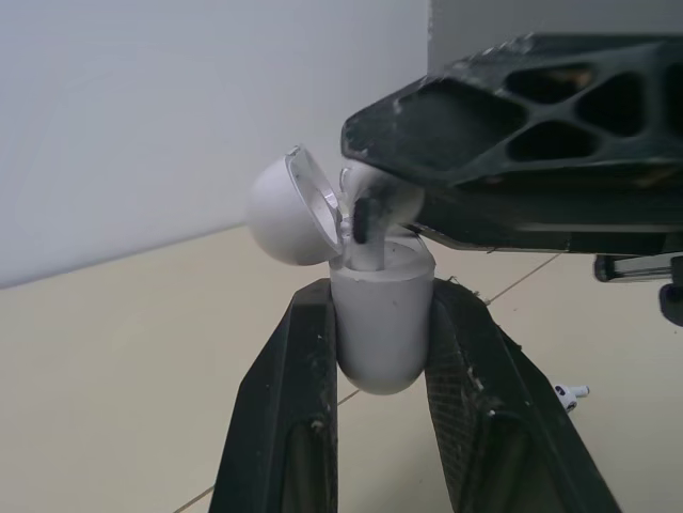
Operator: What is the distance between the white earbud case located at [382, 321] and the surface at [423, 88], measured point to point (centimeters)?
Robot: About 4.0 centimeters
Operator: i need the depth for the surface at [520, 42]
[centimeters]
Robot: About 6.3 centimeters
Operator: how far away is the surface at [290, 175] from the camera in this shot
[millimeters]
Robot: About 72 millimeters
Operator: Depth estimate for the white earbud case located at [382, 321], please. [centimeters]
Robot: About 7.6 centimeters
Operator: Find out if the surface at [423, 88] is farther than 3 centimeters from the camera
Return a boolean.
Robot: True
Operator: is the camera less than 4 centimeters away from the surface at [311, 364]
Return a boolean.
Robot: False
